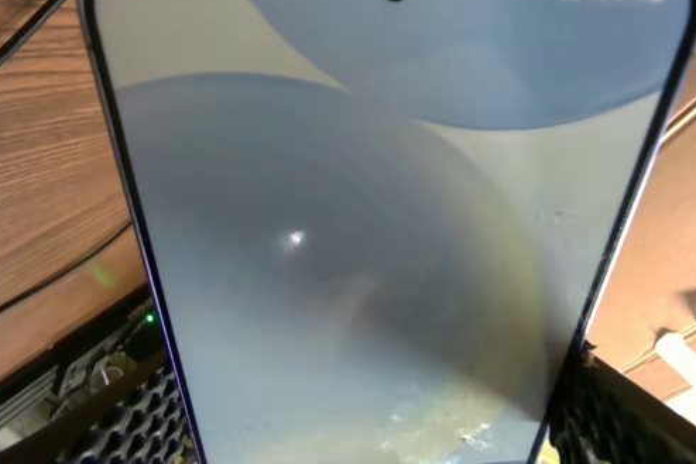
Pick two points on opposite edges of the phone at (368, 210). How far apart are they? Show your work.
Actual size ≈ 7.3 cm
Opposite edges: (133, 210), (630, 210)
Apparent size = 630 - 133 = 497 px
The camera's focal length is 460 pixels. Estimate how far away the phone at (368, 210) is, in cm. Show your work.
Distance from the camera = focal length × actual size / apparent size = 460 × 7.3 / 497 = 6.8 cm
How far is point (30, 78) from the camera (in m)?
0.22
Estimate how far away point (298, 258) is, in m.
0.07
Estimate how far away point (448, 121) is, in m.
0.06
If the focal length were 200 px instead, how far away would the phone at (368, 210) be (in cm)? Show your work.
Distance from the camera = focal length × actual size / apparent size = 200 × 7.3 / 497 = 2.9 cm
